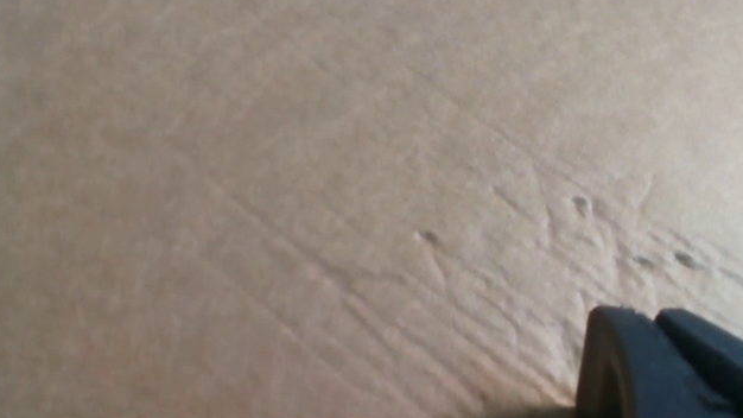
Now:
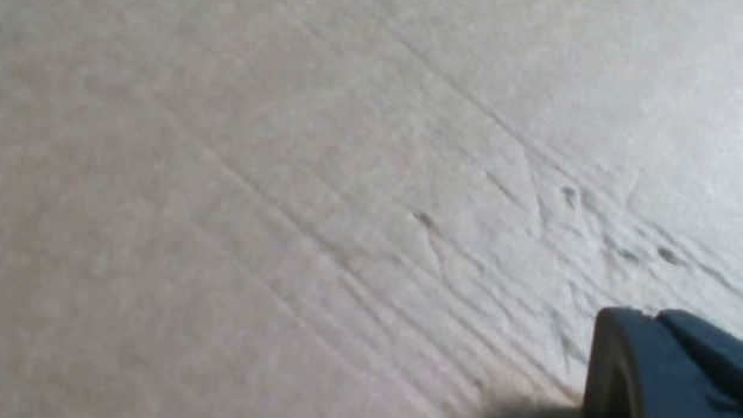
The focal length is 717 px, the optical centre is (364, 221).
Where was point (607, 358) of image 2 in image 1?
on the gripper
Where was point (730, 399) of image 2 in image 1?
on the gripper
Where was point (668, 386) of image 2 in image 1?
on the gripper
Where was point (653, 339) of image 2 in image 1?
on the gripper
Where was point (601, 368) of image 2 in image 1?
on the gripper
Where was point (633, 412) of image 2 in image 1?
on the gripper
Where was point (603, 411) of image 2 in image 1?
on the gripper
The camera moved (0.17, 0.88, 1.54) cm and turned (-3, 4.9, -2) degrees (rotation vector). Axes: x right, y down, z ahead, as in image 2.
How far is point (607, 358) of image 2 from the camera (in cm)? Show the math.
In image 1: it moves with the camera, so can't triangulate
Estimated depth ≈ 10.5 cm
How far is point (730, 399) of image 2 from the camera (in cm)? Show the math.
In image 1: it moves with the camera, so can't triangulate
Estimated depth ≈ 8.8 cm
